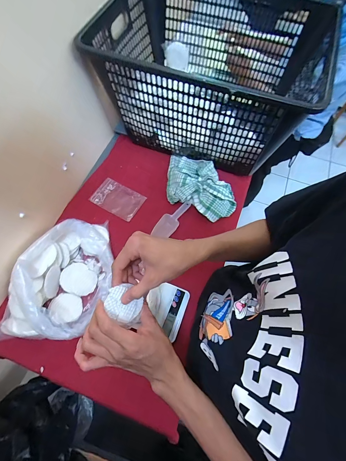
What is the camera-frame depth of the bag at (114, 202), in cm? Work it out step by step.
Opposite edges: (97, 188), (138, 210)
True size across the view ≈ 14.3 cm
Apparent size = √((138 − 97)² + (210 − 188)²) = 47 px
Focal length ≈ 230 px
Distance from the camera = focal length × true size ÷ apparent size = 230 × 14.3 ÷ 47 = 70.0 cm
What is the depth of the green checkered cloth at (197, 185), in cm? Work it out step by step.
Opposite edges: (166, 193), (233, 193)
True size across the view ≈ 20.7 cm
Apparent size = 233 − 166 = 67 px
Distance from the camera = focal length × true size ÷ apparent size = 230 × 20.7 ÷ 67 = 71.1 cm
